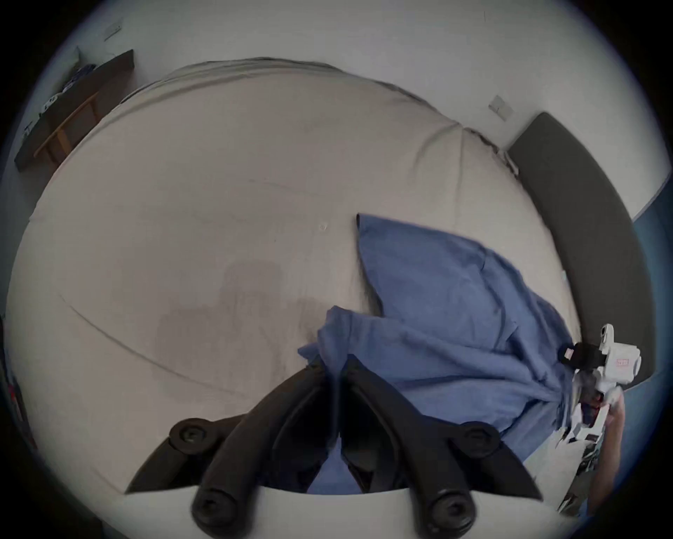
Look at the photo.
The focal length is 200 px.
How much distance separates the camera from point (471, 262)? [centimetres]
26.1 centimetres
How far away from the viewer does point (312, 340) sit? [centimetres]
16.8 centimetres
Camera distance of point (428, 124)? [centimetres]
52.1 centimetres
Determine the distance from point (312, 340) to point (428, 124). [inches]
29.5 inches
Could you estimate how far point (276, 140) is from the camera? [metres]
0.261 metres
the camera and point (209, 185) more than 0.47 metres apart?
no
